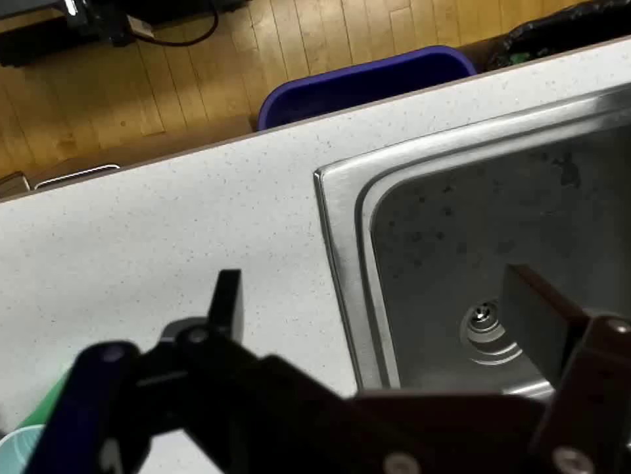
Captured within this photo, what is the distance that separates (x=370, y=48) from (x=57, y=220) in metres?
1.032

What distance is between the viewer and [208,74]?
4.004 ft

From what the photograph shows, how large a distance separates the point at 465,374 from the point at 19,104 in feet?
3.923

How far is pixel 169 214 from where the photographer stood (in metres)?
0.457

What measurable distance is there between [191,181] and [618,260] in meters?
0.518

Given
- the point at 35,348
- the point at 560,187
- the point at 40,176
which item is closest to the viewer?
the point at 35,348

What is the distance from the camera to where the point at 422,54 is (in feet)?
3.614

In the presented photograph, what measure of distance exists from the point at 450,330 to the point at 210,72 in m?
0.894

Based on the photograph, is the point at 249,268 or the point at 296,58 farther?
the point at 296,58

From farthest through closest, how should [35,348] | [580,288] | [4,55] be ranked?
1. [4,55]
2. [580,288]
3. [35,348]

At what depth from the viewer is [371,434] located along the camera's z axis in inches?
3.02

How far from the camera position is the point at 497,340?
0.718 m

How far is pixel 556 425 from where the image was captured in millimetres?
79

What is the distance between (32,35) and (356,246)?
100.6cm

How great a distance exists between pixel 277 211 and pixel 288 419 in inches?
15.69

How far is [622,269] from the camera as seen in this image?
618 mm

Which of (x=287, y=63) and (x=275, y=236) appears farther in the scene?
(x=287, y=63)

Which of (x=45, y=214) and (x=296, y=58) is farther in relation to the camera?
(x=296, y=58)

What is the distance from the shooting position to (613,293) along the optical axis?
0.636 metres

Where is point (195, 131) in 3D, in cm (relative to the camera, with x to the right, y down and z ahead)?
(-32.2, -28.3, 126.2)

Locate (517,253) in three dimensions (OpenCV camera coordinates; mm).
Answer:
(250, 20, 617)

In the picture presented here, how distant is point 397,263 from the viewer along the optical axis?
594 millimetres

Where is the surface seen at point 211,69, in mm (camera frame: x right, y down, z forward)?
(-270, -432, 1218)
